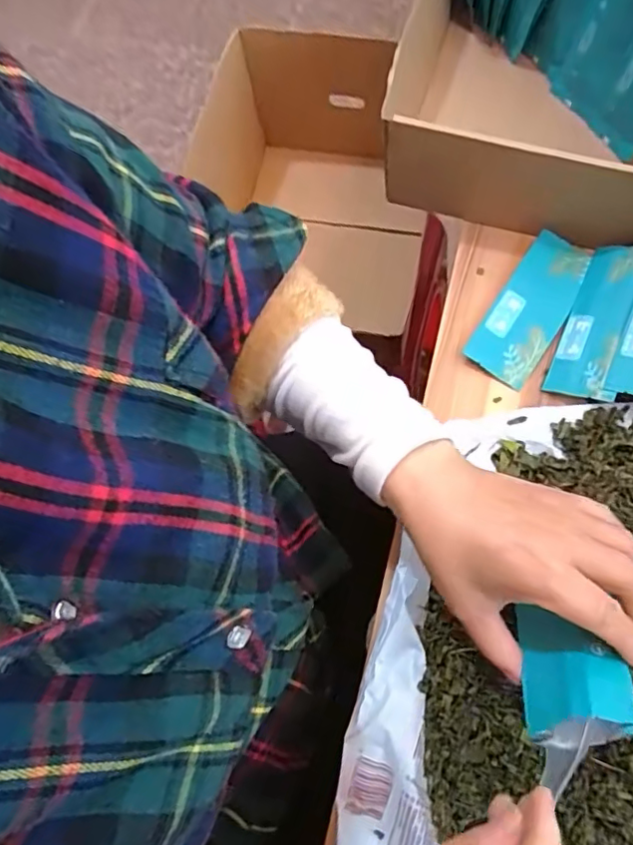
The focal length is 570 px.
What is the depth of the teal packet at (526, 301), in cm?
46.4
